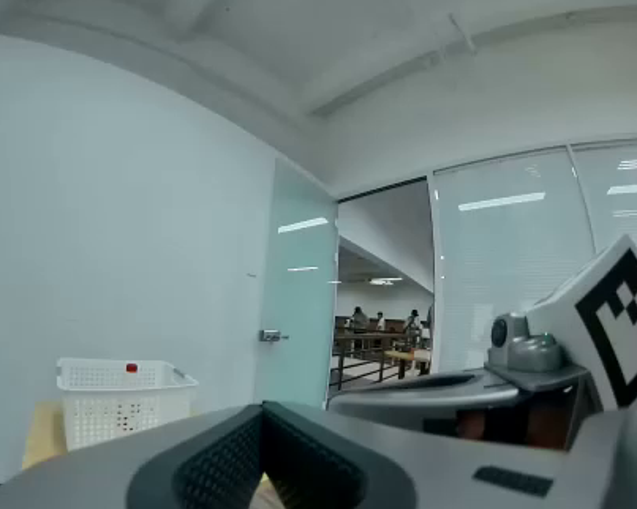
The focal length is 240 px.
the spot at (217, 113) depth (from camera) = 60 in.
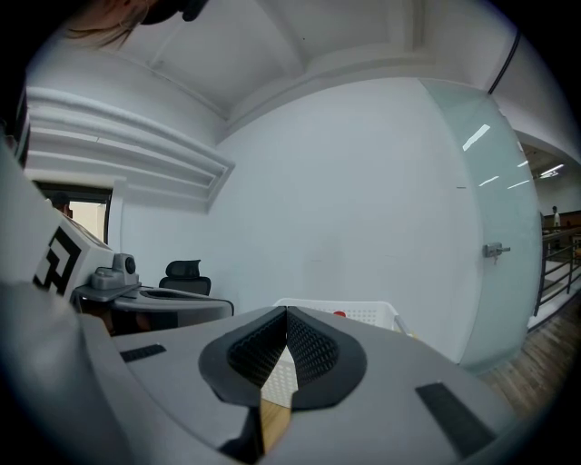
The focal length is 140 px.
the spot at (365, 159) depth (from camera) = 30 in.
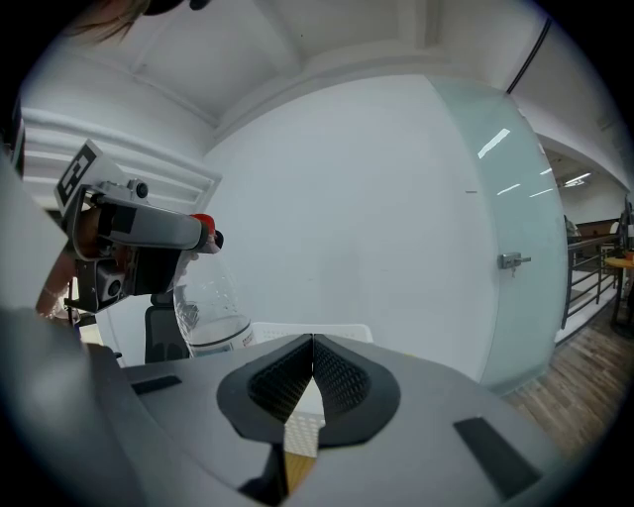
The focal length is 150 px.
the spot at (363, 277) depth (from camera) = 32 in.
